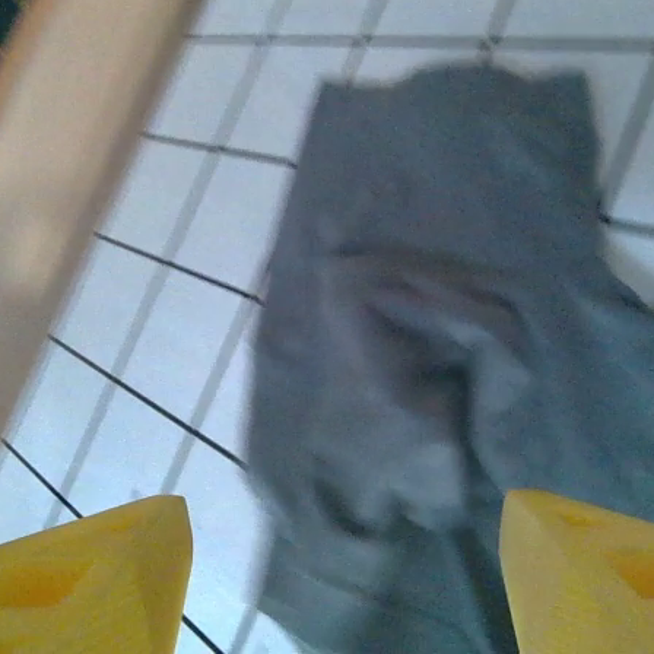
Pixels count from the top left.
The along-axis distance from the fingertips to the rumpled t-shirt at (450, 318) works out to 210 millimeters.
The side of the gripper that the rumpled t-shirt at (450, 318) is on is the right.
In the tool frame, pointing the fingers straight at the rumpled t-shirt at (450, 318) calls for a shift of 61 millimeters to the right and 72 millimeters down.
